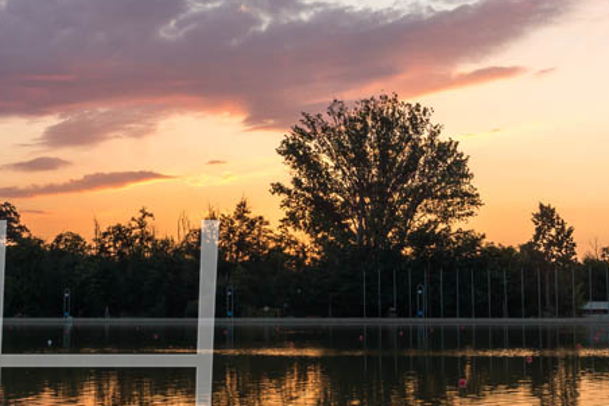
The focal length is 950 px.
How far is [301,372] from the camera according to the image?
36.3 metres

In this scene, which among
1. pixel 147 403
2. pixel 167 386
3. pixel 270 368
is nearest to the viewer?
pixel 147 403

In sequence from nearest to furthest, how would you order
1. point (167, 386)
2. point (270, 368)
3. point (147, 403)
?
point (147, 403)
point (167, 386)
point (270, 368)

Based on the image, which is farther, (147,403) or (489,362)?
(489,362)

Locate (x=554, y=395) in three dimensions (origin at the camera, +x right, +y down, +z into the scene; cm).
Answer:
(713, 554, 2813)

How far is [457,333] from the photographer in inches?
2830

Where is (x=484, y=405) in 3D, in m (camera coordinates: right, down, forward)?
(4.69, 5.32, 25.61)

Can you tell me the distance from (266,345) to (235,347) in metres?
2.60

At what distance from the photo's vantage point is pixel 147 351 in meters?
50.7

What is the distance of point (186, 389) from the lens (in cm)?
2944

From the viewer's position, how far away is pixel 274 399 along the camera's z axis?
26.8 meters

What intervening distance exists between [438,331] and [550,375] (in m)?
43.5

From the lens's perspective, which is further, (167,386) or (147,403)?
(167,386)

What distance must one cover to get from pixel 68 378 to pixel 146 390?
5850 mm

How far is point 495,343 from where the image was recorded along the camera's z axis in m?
57.6

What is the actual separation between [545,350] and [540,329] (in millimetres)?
30212

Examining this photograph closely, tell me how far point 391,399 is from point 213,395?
514cm

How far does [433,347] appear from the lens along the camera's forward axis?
53488mm

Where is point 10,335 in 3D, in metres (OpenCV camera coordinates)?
(-22.73, 10.24, 72.10)

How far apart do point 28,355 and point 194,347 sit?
33.0 feet

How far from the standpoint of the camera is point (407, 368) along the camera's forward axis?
3782cm

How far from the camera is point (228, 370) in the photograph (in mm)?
37654

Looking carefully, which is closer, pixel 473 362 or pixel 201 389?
pixel 201 389
